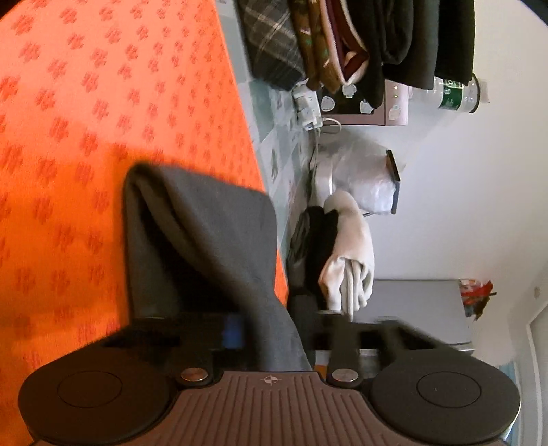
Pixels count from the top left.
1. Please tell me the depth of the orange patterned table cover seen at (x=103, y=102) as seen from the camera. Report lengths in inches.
approximately 3.9 inches
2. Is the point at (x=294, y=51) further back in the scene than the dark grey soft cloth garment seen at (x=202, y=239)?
yes
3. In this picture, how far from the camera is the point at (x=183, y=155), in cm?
approximately 18.0 centimetres
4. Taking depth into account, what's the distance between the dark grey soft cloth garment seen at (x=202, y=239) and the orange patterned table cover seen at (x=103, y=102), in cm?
approximately 9.4 centimetres
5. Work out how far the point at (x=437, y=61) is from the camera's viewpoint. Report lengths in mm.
approximately 244 millimetres
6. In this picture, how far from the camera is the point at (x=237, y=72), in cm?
approximately 26.5 centimetres
